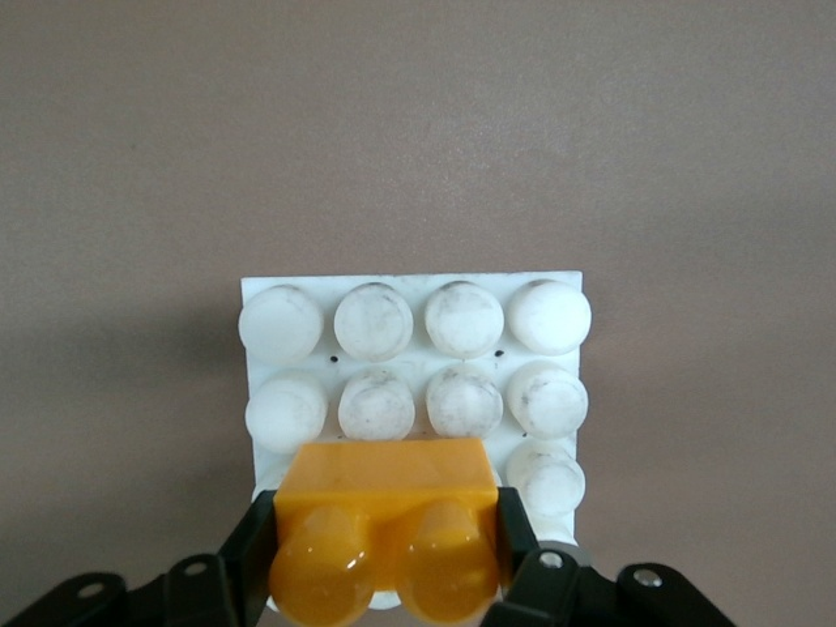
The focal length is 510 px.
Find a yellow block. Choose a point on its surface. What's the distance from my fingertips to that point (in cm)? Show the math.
Where the fingertips would meet: at (390, 510), depth ≈ 16.4 cm
Yellow block: at (372, 515), depth ≈ 13.8 cm
Ahead = object depth - fingertip depth = 13.8 - 16.4 = -2.6 cm
Right of the fingertips ≈ -0.3 cm
Down from the fingertips ≈ -0.8 cm
Distance = √(ahead² + right² + down²) = √((-2.6)² + (-0.3)² + (-0.8)²) = 2.7 cm
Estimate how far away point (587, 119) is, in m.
0.190
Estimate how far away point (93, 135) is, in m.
0.177
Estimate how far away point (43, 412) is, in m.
0.189
